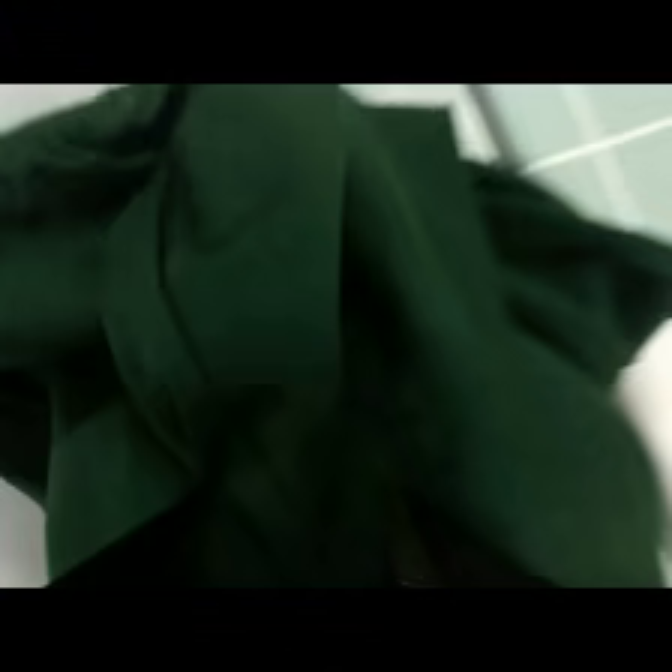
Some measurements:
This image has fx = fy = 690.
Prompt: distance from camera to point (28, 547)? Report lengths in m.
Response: 0.263m

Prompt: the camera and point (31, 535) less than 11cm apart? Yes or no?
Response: no

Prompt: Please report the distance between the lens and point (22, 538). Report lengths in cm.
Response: 26.3cm

